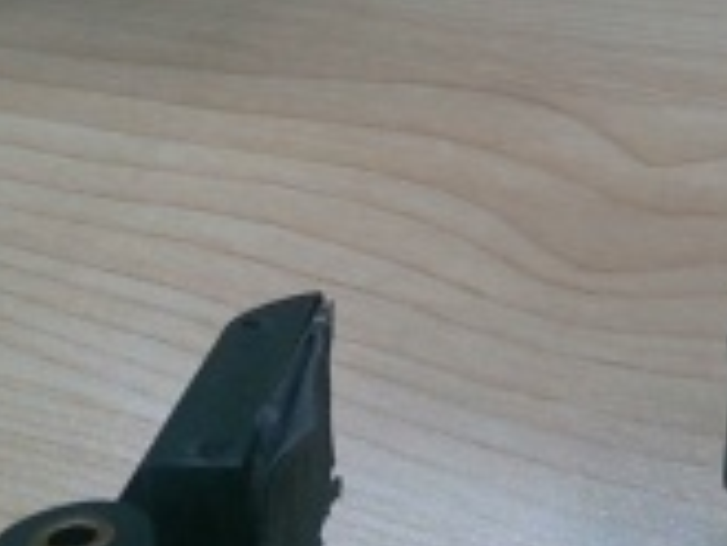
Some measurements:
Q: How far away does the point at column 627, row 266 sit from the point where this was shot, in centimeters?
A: 15 centimeters
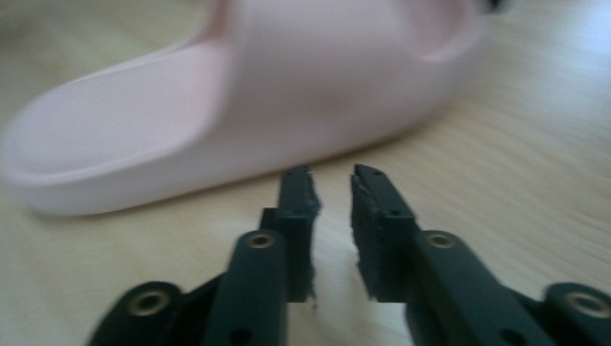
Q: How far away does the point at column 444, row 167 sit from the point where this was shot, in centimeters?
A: 15 centimeters
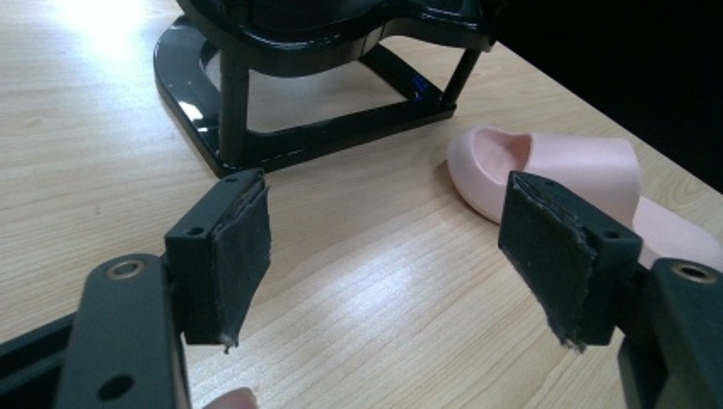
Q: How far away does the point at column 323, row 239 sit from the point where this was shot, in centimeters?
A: 24 centimeters
